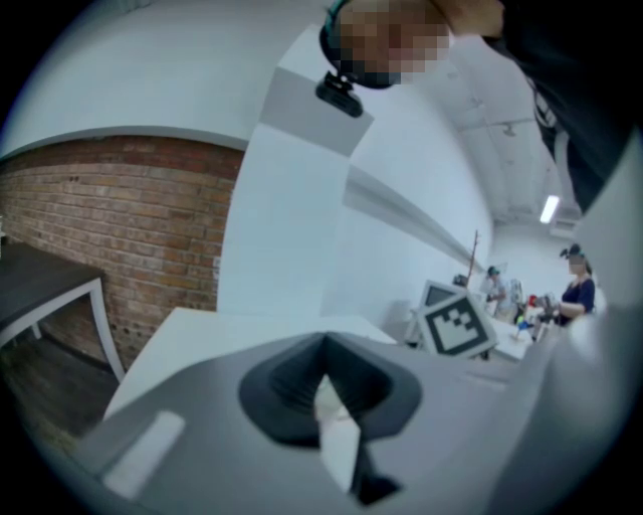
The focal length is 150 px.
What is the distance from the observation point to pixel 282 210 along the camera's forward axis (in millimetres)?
514

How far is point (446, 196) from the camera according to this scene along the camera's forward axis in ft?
3.633

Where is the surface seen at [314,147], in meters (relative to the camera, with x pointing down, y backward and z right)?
(-0.432, -0.520, -0.031)

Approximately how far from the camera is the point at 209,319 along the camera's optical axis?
0.412 metres

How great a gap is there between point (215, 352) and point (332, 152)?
0.792 metres

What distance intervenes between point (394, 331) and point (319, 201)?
1343mm

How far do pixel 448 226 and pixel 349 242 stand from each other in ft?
3.581

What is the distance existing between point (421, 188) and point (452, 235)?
77.5cm

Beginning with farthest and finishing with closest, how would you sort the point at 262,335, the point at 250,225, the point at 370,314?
the point at 370,314
the point at 250,225
the point at 262,335

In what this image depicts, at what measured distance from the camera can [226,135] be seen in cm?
41.8

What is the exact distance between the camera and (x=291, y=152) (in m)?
0.489

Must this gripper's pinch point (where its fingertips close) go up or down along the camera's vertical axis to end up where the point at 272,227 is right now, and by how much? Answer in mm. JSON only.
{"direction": "up", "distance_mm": 155}

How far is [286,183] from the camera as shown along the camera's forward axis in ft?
1.651

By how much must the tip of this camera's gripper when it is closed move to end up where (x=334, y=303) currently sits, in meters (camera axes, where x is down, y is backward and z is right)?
(0.229, -0.783, 0.059)

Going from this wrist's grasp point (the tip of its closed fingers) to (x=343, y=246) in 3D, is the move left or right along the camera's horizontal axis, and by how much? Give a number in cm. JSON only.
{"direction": "right", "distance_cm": 10.7}

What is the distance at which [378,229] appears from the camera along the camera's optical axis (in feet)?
3.153

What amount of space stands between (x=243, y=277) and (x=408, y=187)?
1015 mm

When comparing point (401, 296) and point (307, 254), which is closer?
point (307, 254)

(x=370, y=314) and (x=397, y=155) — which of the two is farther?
(x=370, y=314)

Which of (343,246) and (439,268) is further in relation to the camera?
(439,268)

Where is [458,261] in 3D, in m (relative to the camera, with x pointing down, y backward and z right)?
(0.064, -1.830, 2.043)

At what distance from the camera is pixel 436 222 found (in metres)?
1.057

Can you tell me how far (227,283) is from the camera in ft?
1.538

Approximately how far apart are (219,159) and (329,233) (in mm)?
594

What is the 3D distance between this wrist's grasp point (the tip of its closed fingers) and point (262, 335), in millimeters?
430

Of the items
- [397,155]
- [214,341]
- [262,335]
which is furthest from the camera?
[397,155]

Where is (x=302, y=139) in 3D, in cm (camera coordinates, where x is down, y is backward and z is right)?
(-45.4, -49.5, -7.7)
